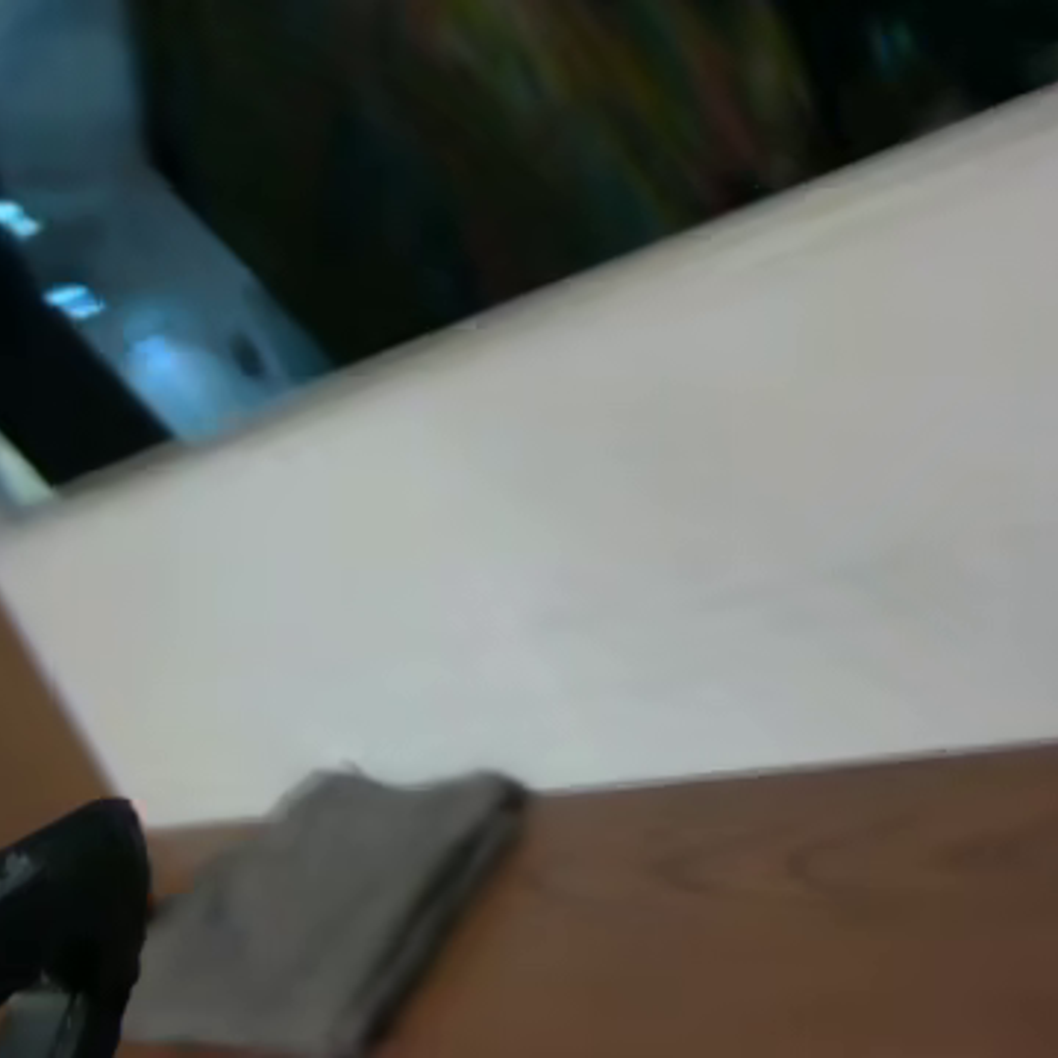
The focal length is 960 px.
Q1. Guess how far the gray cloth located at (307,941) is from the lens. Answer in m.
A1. 0.664 metres

